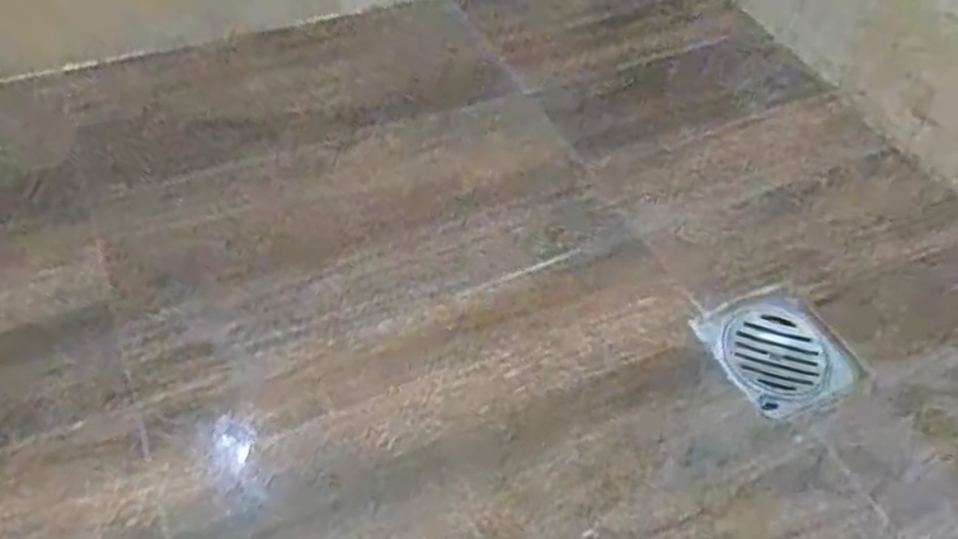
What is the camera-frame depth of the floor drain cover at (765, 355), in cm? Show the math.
Edge pixels: (731, 302), (827, 405)
Physical span across the view ≈ 12.8 cm
Span in the image = √((827 − 731)² + (405 − 302)²) = 141 px
Focal length ≈ 790 px
Depth = focal length × physical span / span in the image = 790 × 12.8 / 141 = 71.7 cm
